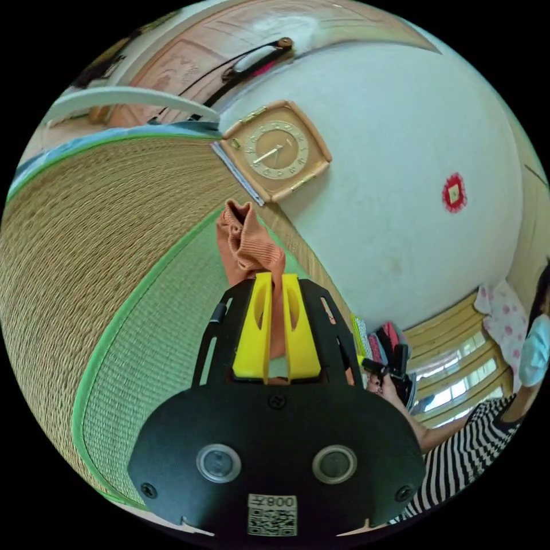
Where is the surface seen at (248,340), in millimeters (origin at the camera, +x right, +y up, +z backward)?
(-15, -29, -75)

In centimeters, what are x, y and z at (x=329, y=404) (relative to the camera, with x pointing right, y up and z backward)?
(1.8, -4.3, -4.5)

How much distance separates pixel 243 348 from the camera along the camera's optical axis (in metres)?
0.07

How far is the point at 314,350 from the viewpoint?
71 millimetres

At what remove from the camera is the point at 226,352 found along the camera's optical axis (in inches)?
2.71

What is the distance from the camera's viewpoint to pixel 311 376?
0.06m

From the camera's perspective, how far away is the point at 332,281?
1122 millimetres

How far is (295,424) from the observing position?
40mm

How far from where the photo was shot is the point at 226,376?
0.196ft

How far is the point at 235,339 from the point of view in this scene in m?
0.07

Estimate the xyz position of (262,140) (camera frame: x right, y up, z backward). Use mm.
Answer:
(-61, 535, -477)

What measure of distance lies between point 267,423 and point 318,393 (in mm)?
21

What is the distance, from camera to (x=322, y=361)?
66mm
